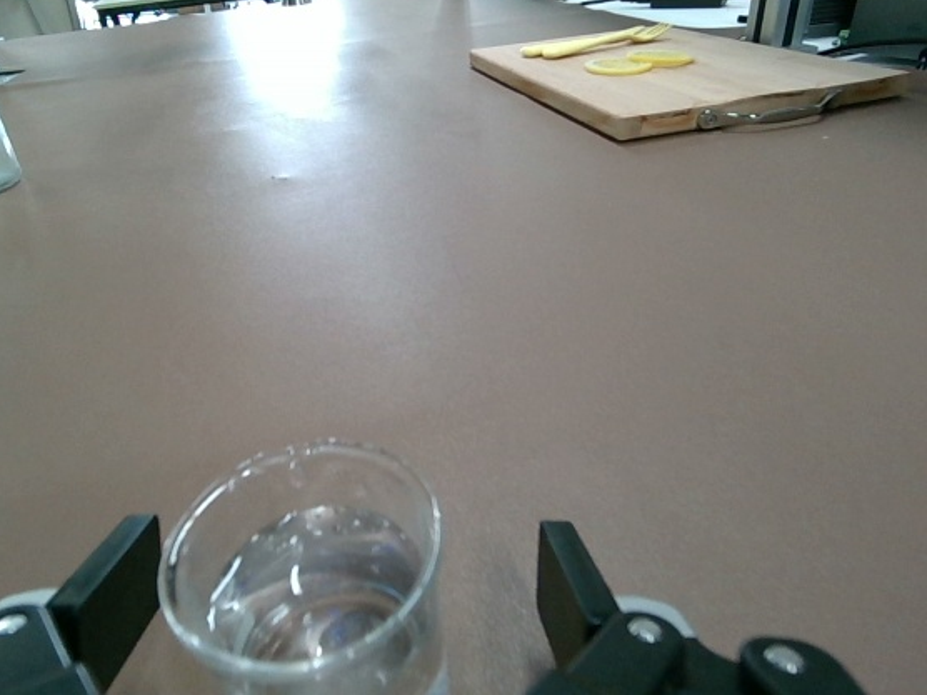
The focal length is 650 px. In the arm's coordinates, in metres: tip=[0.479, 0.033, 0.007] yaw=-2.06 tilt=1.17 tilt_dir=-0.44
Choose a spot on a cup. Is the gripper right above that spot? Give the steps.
Cup: pixel (299, 579)
Going straight down, the gripper lands at: (358, 545)
Error right in the image: about -0.015 m
Error up in the image: about -0.007 m
Image right, in the arm's axes = (cos(yaw), sin(yaw)) = (cos(-2.06), sin(-2.06)) = (-0.470, -0.883)
Image up, in the arm's axes = (-sin(yaw), cos(yaw)) = (0.883, -0.470)
Move = error right * image right + error up * image up = -0.015 * (-0.470, -0.883) + (-0.007) * (0.883, -0.470) = (0.001, 0.017) m
Target = tip + move = (0.479, 0.033) + (0.001, 0.017) = (0.480, 0.050) m
Distance to move = sqrt(0.001^2 + 0.017^2) = 0.017 m
Lined up (within 0.02 m)? 0.017 < 0.02, so yes
